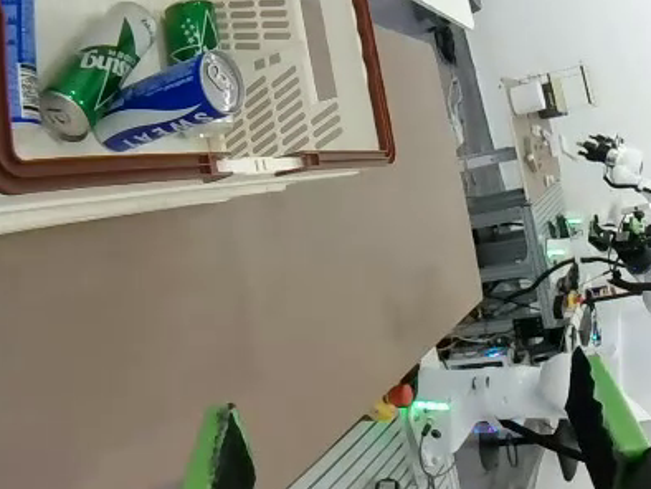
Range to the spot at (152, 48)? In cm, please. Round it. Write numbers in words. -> Fifty-six centimetres
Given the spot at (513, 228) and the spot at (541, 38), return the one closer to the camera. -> The spot at (513, 228)
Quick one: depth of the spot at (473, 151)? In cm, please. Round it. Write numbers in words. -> Four hundred twenty centimetres
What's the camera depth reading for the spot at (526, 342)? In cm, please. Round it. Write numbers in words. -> Two hundred ninety-five centimetres
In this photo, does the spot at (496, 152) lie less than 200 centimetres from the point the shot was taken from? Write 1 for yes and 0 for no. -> 0
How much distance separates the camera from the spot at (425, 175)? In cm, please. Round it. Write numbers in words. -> One hundred thirteen centimetres
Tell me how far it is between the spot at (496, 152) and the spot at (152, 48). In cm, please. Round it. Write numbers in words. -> Two hundred forty-nine centimetres
